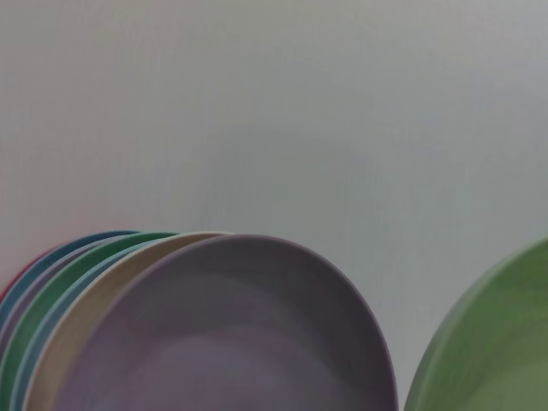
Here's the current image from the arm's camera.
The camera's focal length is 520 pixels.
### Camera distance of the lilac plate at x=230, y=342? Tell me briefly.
11.9 inches from the camera.

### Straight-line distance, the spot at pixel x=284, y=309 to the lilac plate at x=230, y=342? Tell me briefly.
Around 1.5 inches.

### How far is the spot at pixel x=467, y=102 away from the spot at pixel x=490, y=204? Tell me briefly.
Straight line: 4.6 inches.

